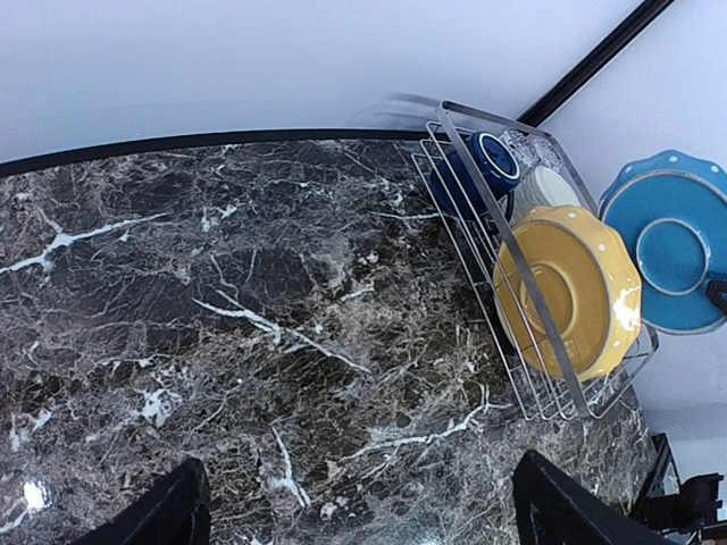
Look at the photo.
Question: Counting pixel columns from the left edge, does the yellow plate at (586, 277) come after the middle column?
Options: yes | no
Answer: yes

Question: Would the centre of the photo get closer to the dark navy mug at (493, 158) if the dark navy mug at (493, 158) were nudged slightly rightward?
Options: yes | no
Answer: no

